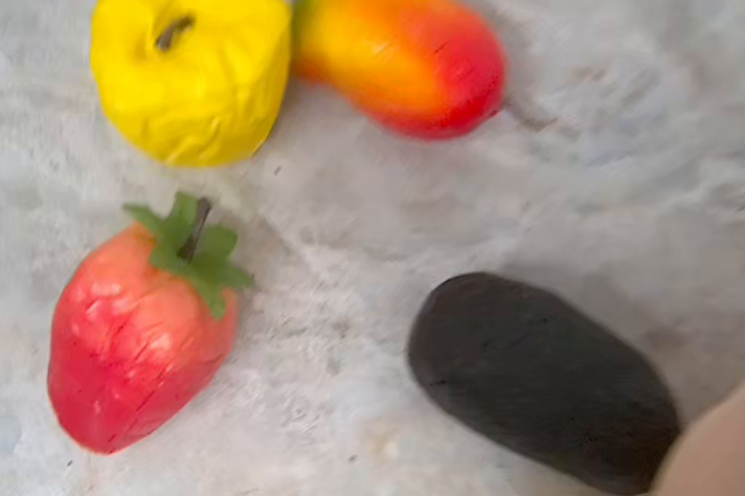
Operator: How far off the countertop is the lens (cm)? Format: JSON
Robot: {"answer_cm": 25.7}
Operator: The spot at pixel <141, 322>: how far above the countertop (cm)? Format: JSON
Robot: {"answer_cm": 4.3}
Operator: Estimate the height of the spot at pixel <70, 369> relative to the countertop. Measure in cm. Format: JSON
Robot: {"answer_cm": 3.0}
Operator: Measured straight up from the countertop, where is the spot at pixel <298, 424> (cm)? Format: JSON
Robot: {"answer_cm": 0.0}
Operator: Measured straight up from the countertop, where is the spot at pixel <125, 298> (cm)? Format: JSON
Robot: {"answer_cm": 4.4}
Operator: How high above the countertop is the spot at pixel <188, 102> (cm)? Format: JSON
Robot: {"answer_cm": 5.0}
